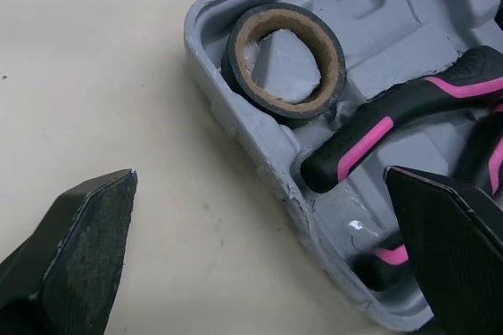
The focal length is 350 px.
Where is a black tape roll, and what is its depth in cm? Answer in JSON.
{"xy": [264, 19], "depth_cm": 11.0}
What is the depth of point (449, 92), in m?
0.125
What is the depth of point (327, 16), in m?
0.129
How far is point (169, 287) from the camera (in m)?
0.106
